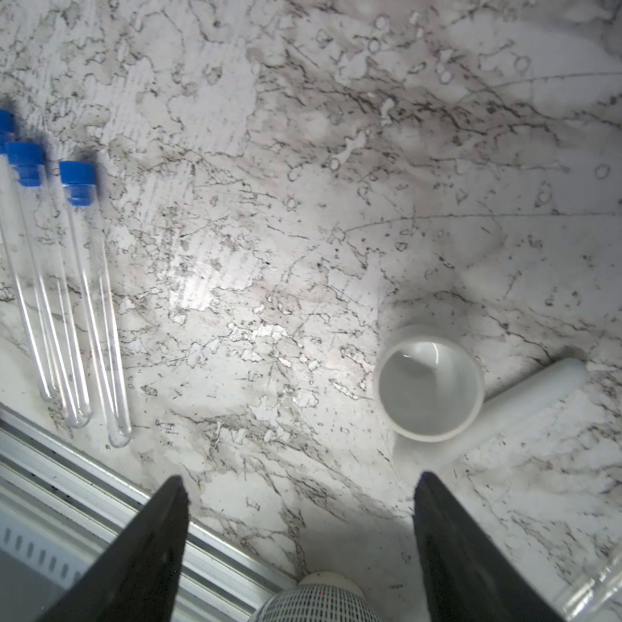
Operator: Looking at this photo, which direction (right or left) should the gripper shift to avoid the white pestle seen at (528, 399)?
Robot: left
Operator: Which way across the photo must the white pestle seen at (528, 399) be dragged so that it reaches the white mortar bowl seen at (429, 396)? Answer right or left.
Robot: left
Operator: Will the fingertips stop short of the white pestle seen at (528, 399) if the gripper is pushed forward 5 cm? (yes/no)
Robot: yes
